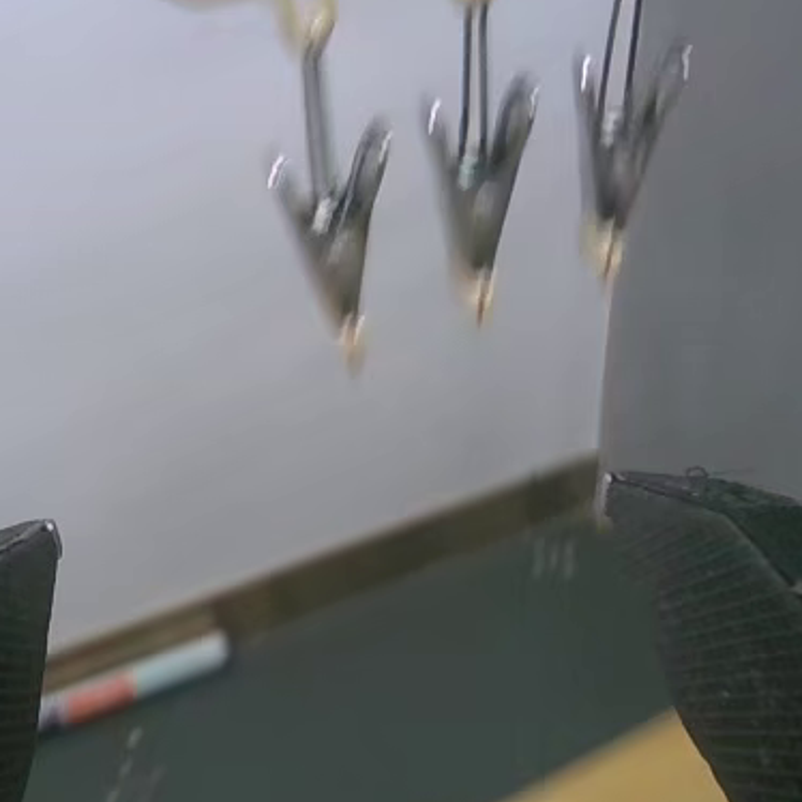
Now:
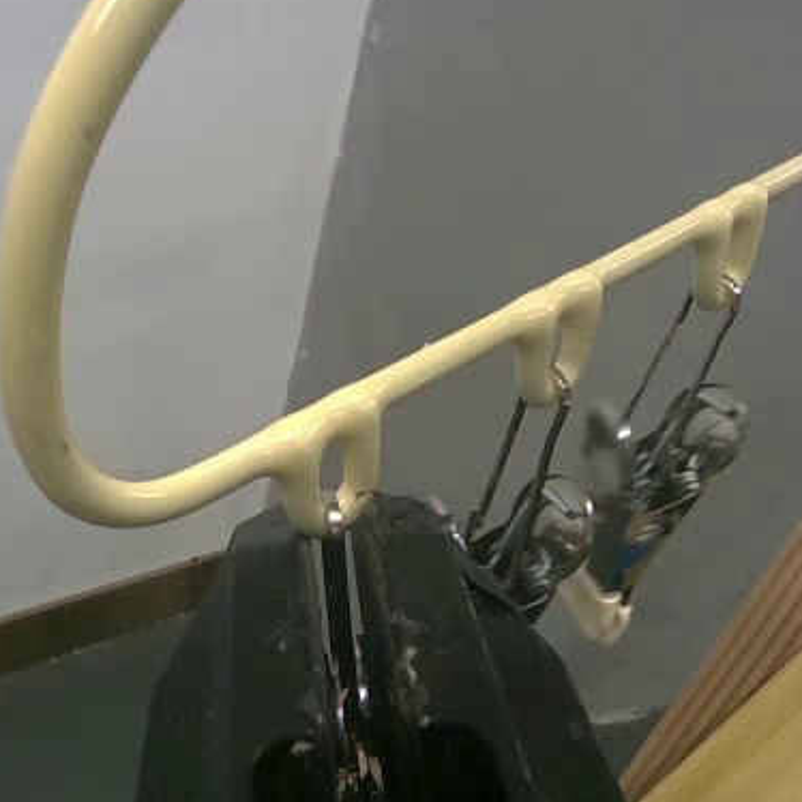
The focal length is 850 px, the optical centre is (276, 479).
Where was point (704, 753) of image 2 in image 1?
out of view
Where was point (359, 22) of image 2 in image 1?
out of view
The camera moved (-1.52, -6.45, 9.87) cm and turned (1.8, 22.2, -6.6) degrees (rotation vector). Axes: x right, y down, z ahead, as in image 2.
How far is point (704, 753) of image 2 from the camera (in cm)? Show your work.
In image 1: out of view, so can't triangulate
Depth by eye ~ 36.9 cm
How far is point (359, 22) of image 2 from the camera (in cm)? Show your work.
In image 1: out of view, so can't triangulate
Depth by eye ~ 85.4 cm
